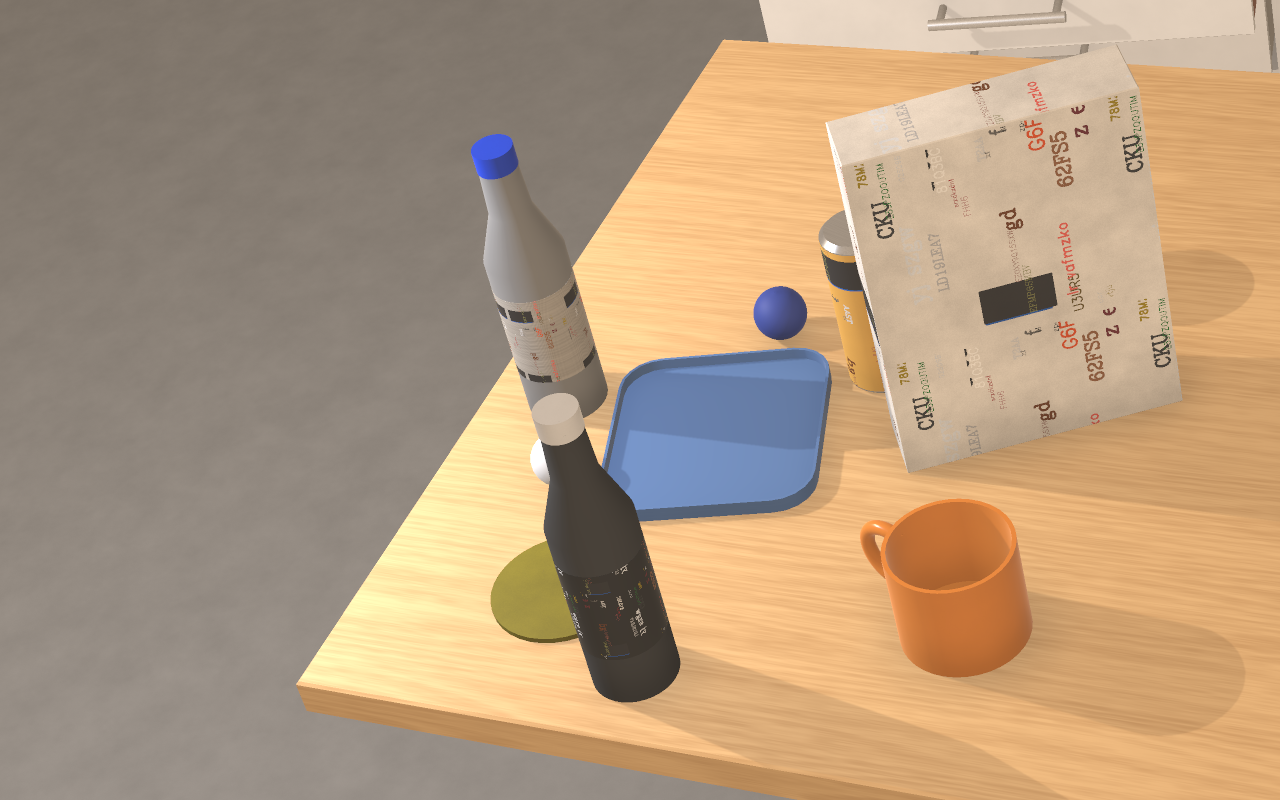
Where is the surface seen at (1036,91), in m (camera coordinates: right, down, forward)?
(0.255, -0.199, 1.940)

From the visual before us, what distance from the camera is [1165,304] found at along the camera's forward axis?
6.661 feet

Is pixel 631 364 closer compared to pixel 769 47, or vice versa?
pixel 631 364

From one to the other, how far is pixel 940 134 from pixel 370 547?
1397mm

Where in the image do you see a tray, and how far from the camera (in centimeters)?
(720, 433), 216.3 centimeters

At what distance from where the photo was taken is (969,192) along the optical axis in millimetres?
1951

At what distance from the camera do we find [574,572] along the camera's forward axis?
1909 millimetres

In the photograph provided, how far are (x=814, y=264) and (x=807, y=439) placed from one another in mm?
206

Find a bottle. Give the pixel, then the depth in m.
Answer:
[602, 562], 1.900 m

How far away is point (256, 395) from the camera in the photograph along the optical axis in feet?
11.310

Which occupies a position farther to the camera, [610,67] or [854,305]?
[610,67]

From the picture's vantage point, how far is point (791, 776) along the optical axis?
190.5 cm

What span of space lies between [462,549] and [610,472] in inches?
4.73

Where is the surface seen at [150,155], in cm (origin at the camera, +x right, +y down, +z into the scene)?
(-63.2, -31.6, 389.0)

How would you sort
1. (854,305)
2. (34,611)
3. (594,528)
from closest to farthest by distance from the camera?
(594,528) → (854,305) → (34,611)

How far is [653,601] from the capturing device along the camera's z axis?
194.4cm

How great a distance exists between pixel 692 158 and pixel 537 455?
396mm

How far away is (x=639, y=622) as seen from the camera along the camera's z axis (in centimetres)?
193.9

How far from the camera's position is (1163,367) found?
2.064 meters
